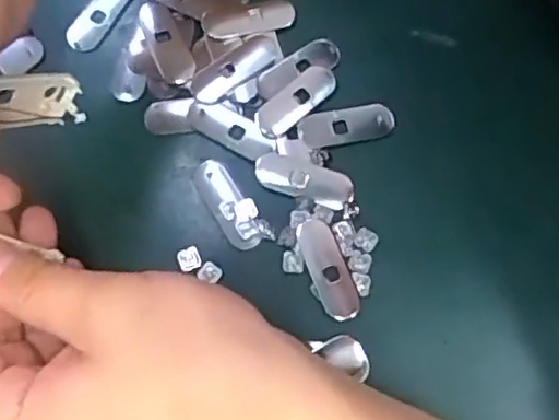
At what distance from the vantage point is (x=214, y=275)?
33.0 cm

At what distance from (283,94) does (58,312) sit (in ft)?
0.551

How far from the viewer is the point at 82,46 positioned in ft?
1.191

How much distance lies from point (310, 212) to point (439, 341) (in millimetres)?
89

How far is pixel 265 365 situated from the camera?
223 mm

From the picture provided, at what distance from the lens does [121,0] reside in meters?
0.369

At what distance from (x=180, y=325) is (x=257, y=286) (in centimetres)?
10.6

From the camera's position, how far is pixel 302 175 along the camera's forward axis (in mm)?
341

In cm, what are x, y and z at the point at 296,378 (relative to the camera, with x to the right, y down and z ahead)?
(0.6, 5.5, 22.2)

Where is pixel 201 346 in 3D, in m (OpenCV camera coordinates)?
(-0.025, 0.044, 0.223)

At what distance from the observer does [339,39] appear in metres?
0.363

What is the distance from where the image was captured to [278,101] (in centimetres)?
34.9

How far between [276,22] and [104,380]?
0.223m

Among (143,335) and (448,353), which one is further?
(448,353)

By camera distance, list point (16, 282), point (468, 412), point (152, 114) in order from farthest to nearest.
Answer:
point (152, 114) → point (468, 412) → point (16, 282)

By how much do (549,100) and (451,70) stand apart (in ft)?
0.186

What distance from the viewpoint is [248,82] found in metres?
0.354

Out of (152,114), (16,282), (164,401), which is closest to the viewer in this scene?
(164,401)

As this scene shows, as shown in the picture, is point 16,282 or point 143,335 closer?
point 143,335

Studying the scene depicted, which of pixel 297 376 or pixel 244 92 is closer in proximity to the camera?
pixel 297 376

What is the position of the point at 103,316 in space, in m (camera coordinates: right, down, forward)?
(-0.058, 0.035, 0.227)

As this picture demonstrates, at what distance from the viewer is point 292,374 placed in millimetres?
223

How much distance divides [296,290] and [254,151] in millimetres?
74
